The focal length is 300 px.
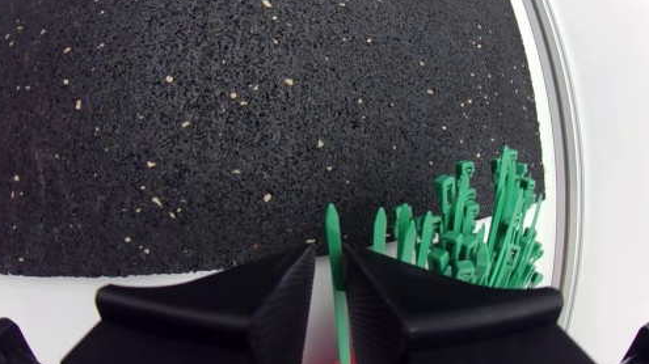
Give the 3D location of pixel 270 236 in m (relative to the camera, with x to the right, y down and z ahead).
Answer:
(-0.032, 0.032, 0.172)

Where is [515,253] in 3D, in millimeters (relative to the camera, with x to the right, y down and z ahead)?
(104, 40, 135)

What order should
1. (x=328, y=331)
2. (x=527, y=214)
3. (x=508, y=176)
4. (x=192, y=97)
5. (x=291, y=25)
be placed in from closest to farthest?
(x=508, y=176), (x=192, y=97), (x=291, y=25), (x=328, y=331), (x=527, y=214)

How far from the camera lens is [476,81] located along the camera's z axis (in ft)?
0.810

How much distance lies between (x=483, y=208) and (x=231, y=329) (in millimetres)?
262

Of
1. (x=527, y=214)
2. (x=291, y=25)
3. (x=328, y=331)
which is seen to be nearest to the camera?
(x=291, y=25)

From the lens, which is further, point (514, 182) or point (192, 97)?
point (192, 97)

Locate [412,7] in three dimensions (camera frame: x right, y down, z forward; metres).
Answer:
(0.076, -0.151, 0.218)

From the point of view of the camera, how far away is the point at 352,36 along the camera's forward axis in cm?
19.4

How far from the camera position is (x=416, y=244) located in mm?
113

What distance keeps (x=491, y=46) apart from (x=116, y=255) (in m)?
0.375

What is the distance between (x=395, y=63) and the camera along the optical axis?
0.209 metres

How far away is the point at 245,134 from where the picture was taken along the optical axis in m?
0.166

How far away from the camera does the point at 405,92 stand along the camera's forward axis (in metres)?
0.212

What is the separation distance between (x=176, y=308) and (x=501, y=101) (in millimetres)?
322

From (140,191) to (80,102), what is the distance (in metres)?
0.067

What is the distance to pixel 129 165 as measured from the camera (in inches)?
5.50

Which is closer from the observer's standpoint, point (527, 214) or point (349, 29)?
point (349, 29)

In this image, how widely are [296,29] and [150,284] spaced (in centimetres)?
18.4

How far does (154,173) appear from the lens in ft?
0.477

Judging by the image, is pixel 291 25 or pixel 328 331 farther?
pixel 328 331

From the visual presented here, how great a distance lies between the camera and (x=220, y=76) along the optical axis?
0.525ft

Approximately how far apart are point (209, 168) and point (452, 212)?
0.416 feet
